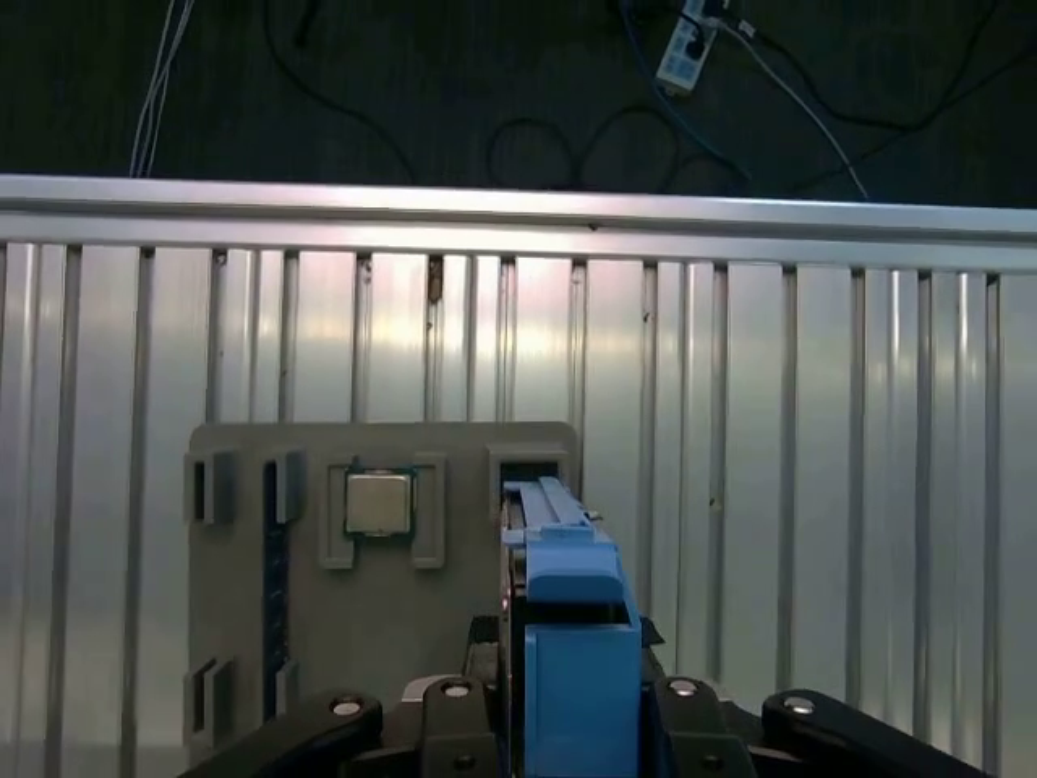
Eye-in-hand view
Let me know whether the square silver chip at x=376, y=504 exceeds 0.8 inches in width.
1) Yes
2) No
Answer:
1
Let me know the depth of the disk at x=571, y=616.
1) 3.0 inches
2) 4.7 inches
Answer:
2
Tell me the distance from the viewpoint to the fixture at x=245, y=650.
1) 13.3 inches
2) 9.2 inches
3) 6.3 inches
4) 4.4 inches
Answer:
1
